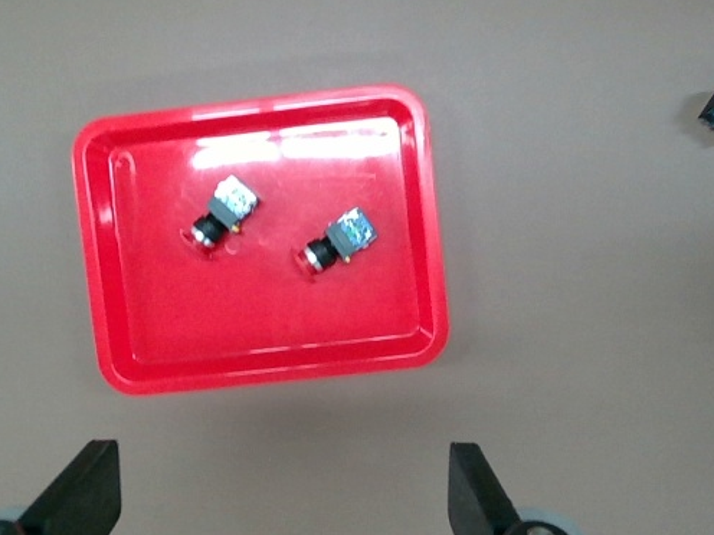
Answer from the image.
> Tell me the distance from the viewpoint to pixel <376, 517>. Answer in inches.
roughly 22.5 in
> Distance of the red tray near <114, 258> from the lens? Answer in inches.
roughly 20.8 in
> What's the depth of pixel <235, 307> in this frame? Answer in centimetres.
roughly 54.4 cm
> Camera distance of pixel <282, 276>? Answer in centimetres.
roughly 54.4 cm
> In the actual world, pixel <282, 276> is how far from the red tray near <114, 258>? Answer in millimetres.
roughly 165 mm
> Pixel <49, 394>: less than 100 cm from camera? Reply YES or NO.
YES
